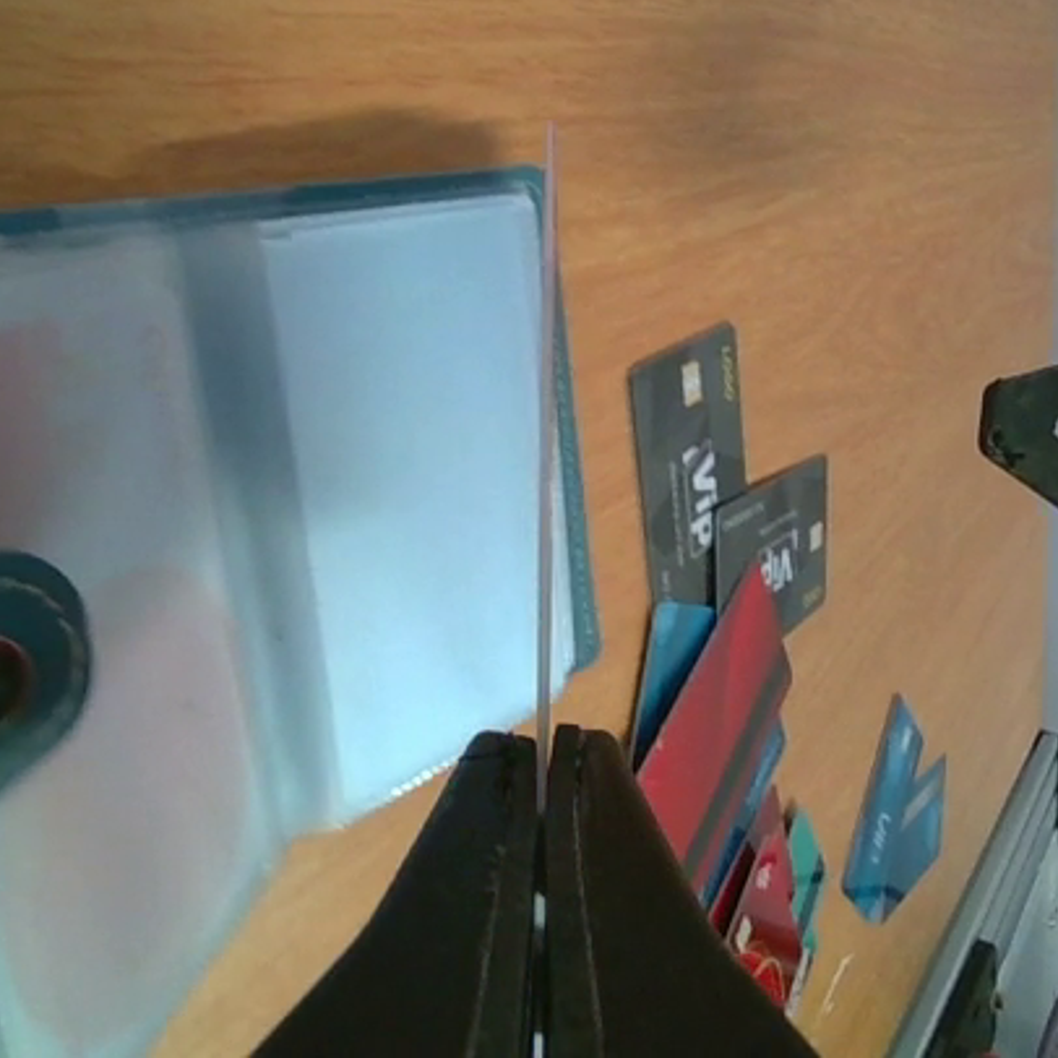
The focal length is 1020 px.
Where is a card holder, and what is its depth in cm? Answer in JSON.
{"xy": [248, 407], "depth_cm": 14.3}
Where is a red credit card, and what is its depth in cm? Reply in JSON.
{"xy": [694, 772], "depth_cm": 27.5}
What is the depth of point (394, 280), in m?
0.161
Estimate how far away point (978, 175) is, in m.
0.474
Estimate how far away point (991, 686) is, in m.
0.568
